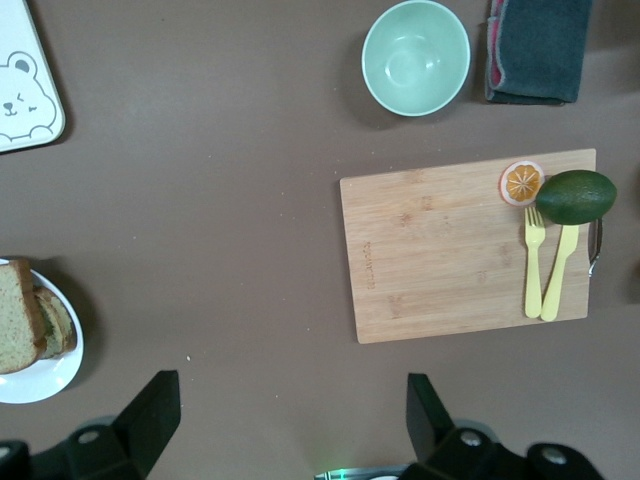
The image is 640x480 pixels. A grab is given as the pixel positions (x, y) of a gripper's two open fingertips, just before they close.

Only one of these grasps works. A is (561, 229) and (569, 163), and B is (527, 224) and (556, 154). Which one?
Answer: A

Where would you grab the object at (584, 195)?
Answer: [[557, 232], [585, 160]]

